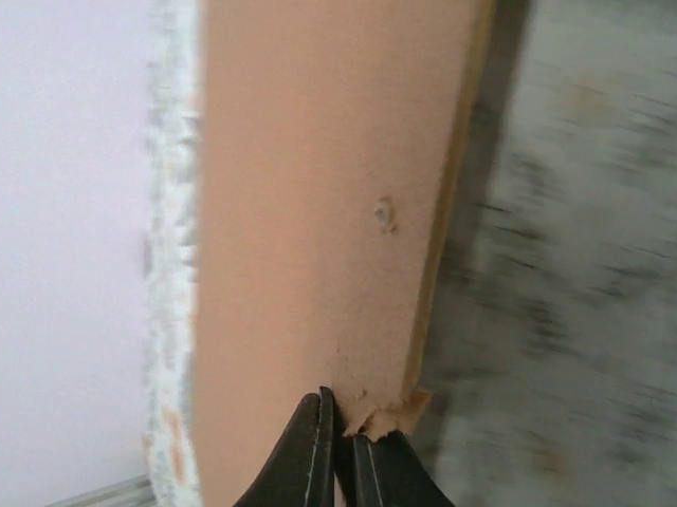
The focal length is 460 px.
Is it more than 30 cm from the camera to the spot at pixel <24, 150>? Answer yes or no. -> Yes
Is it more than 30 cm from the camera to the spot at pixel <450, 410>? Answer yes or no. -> No
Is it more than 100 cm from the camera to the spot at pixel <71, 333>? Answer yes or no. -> No
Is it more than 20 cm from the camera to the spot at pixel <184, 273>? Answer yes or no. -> Yes
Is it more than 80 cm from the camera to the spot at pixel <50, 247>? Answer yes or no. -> No
